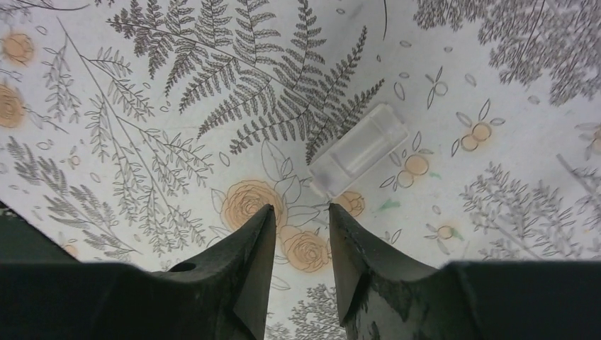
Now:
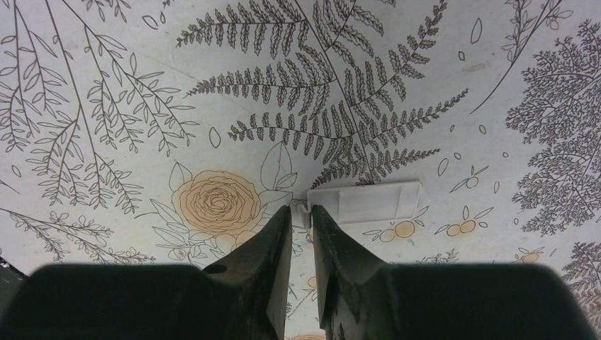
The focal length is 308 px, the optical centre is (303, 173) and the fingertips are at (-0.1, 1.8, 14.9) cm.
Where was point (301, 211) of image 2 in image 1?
[312, 188]
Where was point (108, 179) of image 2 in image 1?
[181, 221]
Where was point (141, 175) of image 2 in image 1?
[197, 209]
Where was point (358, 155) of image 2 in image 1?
[323, 119]
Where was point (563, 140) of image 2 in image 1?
[493, 5]
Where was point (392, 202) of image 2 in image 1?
[381, 141]
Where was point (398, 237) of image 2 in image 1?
[417, 176]
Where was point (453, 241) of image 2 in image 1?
[480, 154]
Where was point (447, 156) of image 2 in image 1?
[395, 81]
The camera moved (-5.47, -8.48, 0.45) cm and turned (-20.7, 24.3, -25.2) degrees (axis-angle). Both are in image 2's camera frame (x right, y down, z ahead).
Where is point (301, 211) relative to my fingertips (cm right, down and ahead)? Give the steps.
Same point in image 1: (312, 188)
Lens distortion: small
Without the rotation = (312, 188) rotated by (20.7, -24.3, 25.2) degrees = (193, 43)
Disparity in y = 43 − 211 = -168 px
Pixels from centre = 43 − 173 = -130 px
Depth = (focal length × move down − pixels from centre × move ahead) ÷ disparity = (308 × (-8.48) − (-130) × 0.45) ÷ (-168) = (-2611.84 − (-58.5)) ÷ (-168) = -2553.34 ÷ (-168) = 15.2 cm
Right of the camera = (x − centre x) × depth ÷ focal length = (301 − 303) × 15.2 ÷ 308 = -0.1 cm
Down from the camera = (y − centre y) × depth ÷ focal length = (211 − 173) × 15.2 ÷ 308 = 1.9 cm
Offset = (right, down, depth) − fingertips = (-0.1, 1.9, 15.2) − (-0.1, 1.8, 14.9) = (0.0, 0.1, 0.3) cm
Between the fingers? yes
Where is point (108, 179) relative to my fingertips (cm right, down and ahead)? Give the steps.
Same point in image 1: (181, 221)
Lens distortion: small
Without the rotation = (181, 221) rotated by (20.7, -24.3, 25.2) degrees = (-9, -11)
Disparity in y = -11 − 179 = -190 px
Pixels from centre = -11 − 173 = -184 px
Depth = (focal length × move down − pixels from centre × move ahead) ÷ disparity = (308 × (-8.48) − (-184) × 0.45) ÷ (-190) = (-2611.84 − (-82.8)) ÷ (-190) = -2529.04 ÷ (-190) = 13.3 cm
Right of the camera = (x − centre x) × depth ÷ focal length = (108 − 303) × 13.3 ÷ 308 = -8.4 cm
Down from the camera = (y − centre y) × depth ÷ focal length = (179 − 173) × 13.3 ÷ 308 = 0.3 cm
Offset = (right, down, depth) − fingertips = (-8.4, 0.3, 13.3) − (-0.1, 1.8, 14.9) = (-8.3, -1.5, -1.6) cm
Between the fingers? no
